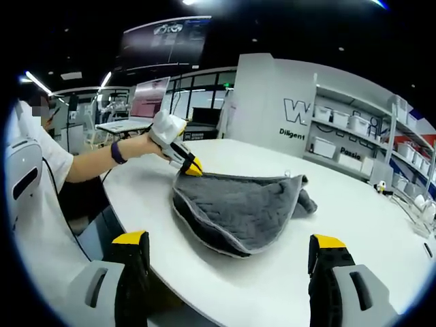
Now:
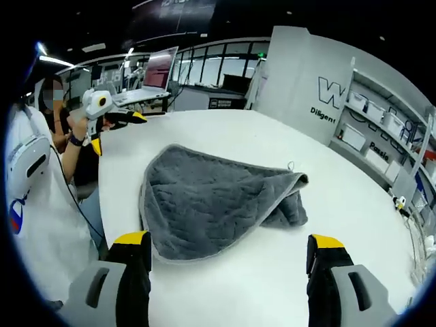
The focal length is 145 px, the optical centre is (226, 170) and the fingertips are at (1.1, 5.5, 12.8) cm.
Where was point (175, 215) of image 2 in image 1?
[221, 222]
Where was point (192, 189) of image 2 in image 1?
[229, 197]
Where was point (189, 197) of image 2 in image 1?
[229, 204]
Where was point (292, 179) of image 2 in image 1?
[297, 179]
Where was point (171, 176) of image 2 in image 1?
[197, 193]
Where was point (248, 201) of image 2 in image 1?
[276, 200]
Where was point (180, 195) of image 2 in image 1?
[222, 204]
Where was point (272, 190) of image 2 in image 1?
[291, 187]
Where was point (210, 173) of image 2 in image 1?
[229, 187]
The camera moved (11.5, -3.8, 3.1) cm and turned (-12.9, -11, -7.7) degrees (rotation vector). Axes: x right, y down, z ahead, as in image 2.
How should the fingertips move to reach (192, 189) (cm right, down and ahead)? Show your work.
In image 1: (229, 197)
Lens distortion: small
Without the rotation = (229, 197) rotated by (12.9, 11, 7.7) degrees = (256, 166)
Parallax in x = 256 - 192 = 64 px
Pixels from centre = 256 - 226 = 30 px
Depth = (focal length × move right - pixels from centre × move ahead) / parallax = (145 × 11.5 - 30 × 3.1) / 64 = (1667.5 - 93) / 64 = 1574.5 / 64 = 24.6 cm
Right of the camera ≈ -6.0 cm
Down from the camera ≈ 3.3 cm
From the fingertips = (right, down, depth) - fingertips = (-6.0, 3.3, 24.6) - (1.1, 5.5, 12.8) = (-7.1, -2.2, 11.8) cm
Would the fingertips close on that exact spot? no
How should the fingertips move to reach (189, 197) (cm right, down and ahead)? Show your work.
In image 1: (229, 204)
Lens distortion: small
Without the rotation = (229, 204) rotated by (12.9, 11, 7.7) degrees = (254, 173)
Parallax in x = 254 - 189 = 65 px
Pixels from centre = 254 - 226 = 28 px
Depth = (focal length × move right - pixels from centre × move ahead) / parallax = (145 × 11.5 - 28 × 3.1) / 65 = (1667.5 - 86.8) / 65 = 1580.7 / 65 = 24.3 cm
Right of the camera ≈ -6.6 cm
Down from the camera ≈ 4.7 cm
From the fingertips = (right, down, depth) - fingertips = (-6.6, 4.7, 24.3) - (1.1, 5.5, 12.8) = (-7.7, -0.8, 11.5) cm
Would the fingertips close on that exact spot? no
